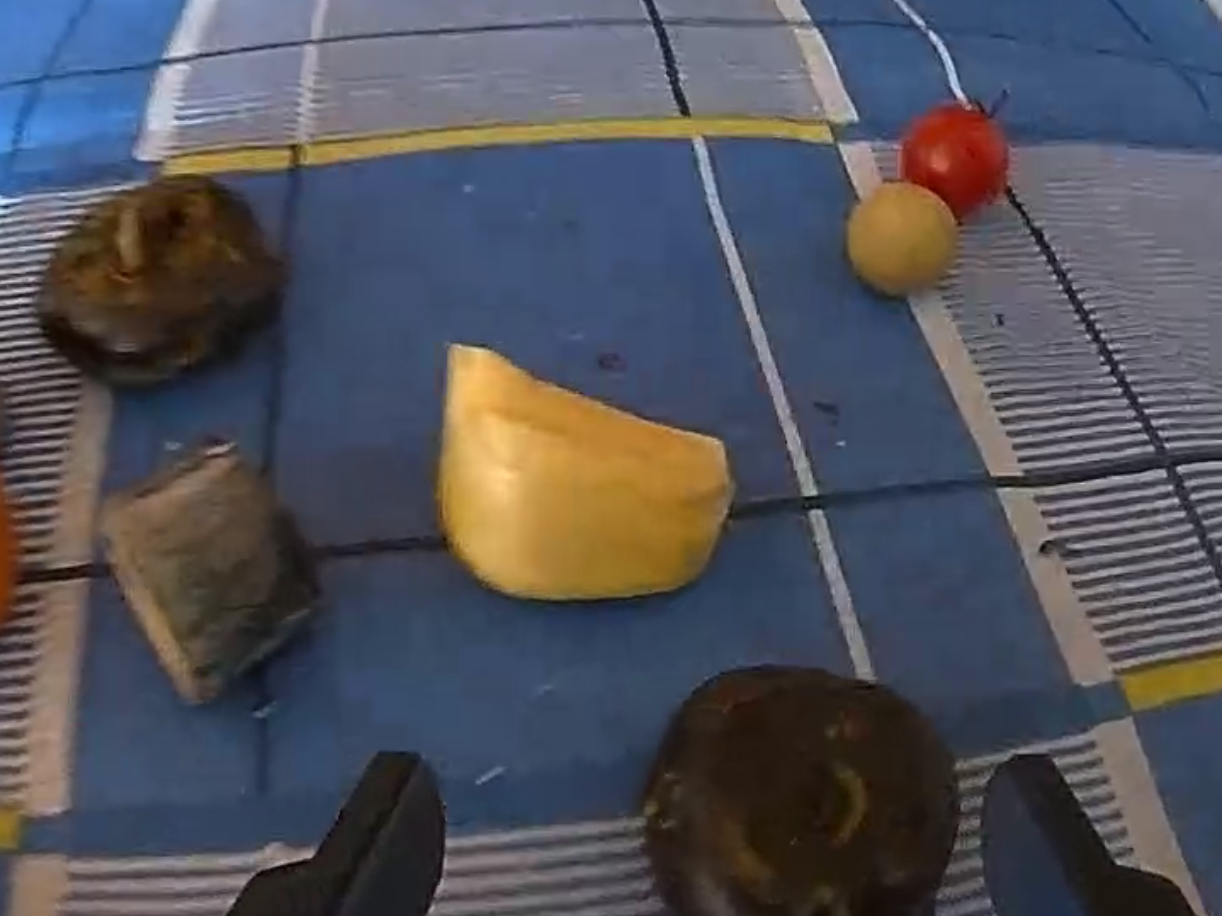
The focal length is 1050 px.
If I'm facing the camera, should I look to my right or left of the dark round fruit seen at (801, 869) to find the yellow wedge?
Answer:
Right
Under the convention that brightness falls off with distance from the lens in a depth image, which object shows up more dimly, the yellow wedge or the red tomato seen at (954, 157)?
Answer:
The red tomato
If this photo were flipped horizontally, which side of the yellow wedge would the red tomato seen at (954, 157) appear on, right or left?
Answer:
Left
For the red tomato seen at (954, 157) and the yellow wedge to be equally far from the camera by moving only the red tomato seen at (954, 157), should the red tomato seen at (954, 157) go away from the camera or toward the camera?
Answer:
Toward the camera
